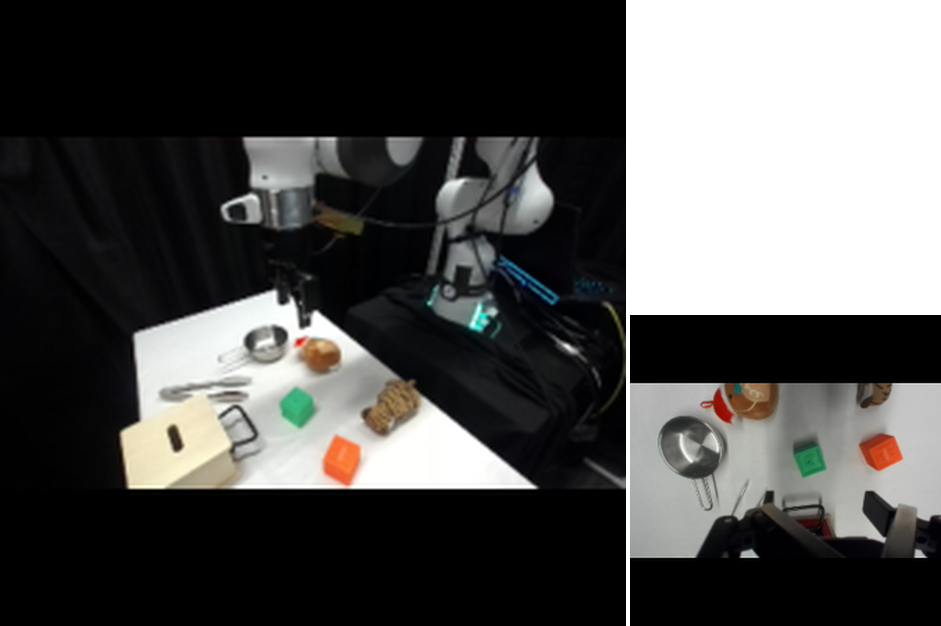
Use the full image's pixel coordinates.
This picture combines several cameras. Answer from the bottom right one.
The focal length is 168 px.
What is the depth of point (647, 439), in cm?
39.4
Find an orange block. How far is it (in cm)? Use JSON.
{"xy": [880, 451], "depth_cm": 33.8}
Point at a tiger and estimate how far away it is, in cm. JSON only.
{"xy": [873, 393], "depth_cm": 30.7}
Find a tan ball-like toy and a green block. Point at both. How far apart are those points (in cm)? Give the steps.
Tan ball-like toy: at (754, 398), depth ≈ 29.2 cm
Green block: at (809, 458), depth ≈ 35.5 cm
Gap across the image ≈ 14.5 cm
Depth gap = 35.5 - 29.2 = 6.3 cm
Distance = √(gap across the image² + depth gap²) = √(14.5² + 6.3²) = 15.8 cm
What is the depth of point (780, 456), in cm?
40.3
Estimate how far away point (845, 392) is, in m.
0.36
